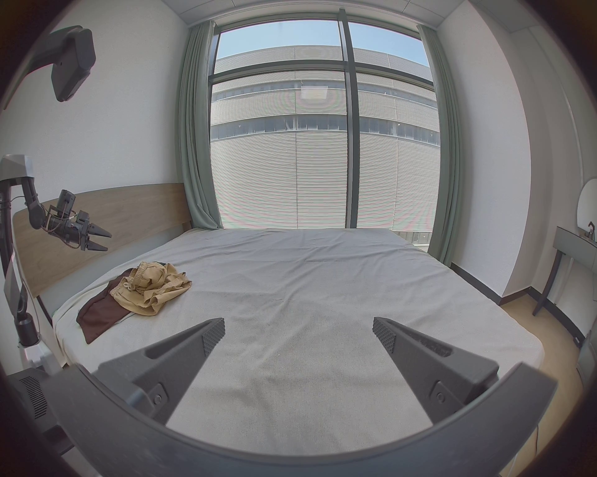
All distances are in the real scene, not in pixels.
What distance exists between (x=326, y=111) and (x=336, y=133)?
23.7 centimetres

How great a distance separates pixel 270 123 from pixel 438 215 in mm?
1817

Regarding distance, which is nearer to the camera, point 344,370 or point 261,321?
point 344,370

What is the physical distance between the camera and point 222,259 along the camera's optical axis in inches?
32.41

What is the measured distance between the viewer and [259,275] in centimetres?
68.0

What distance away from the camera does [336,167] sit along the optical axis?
4.666 feet

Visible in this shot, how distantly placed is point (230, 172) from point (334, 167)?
3.241 ft

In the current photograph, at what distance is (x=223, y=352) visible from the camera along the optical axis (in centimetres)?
32.4

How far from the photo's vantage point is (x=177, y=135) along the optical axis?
118.9 centimetres

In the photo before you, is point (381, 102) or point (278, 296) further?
point (381, 102)

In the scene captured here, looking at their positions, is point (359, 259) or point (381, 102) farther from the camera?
point (381, 102)

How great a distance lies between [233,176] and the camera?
142.1 centimetres

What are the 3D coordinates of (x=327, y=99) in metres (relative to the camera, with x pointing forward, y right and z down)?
(1.221, 0.279, -1.322)

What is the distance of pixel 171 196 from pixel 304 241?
1.253 meters

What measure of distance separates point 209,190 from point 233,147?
468 millimetres

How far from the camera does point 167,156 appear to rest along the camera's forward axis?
1157 mm

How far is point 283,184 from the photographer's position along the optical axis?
57.49 inches

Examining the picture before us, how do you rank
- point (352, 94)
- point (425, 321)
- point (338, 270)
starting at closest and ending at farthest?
point (425, 321) < point (338, 270) < point (352, 94)

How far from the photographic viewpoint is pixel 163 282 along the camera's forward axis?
49.1 cm

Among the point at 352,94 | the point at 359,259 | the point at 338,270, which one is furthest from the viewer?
the point at 352,94

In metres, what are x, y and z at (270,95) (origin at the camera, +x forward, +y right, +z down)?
(1.201, -0.258, -1.356)

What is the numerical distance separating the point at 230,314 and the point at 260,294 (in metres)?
0.127

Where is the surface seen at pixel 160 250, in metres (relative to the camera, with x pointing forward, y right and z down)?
(0.908, -0.956, 0.083)
